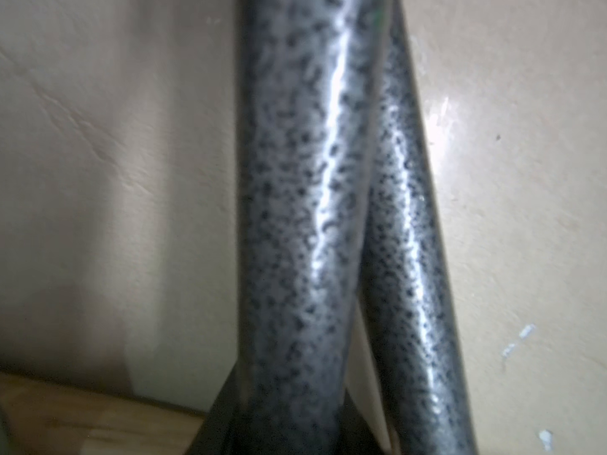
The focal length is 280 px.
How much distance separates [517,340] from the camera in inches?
4.61

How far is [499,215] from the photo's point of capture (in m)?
0.103

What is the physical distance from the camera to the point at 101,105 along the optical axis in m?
0.080

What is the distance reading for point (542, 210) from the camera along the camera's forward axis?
0.104m

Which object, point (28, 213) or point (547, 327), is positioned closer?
point (28, 213)

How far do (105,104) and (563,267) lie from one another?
0.166 metres

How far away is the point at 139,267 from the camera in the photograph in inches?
3.67

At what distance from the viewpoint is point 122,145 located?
83mm

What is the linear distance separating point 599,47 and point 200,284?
14.9cm

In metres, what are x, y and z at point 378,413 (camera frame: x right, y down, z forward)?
(0.027, 0.064, 0.111)

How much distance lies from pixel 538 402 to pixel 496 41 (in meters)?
0.132

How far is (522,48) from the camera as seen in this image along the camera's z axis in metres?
0.089

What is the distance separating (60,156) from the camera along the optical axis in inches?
3.22

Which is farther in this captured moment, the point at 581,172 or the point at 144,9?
the point at 581,172

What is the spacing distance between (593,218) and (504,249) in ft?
0.110

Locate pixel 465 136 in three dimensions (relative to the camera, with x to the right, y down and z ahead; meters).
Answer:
(0.053, -0.028, 0.094)

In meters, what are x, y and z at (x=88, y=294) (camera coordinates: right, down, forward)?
(-0.073, 0.021, 0.094)

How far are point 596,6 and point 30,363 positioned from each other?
0.217m

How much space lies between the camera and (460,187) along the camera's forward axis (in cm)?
9.8

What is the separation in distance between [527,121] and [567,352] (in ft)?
0.291
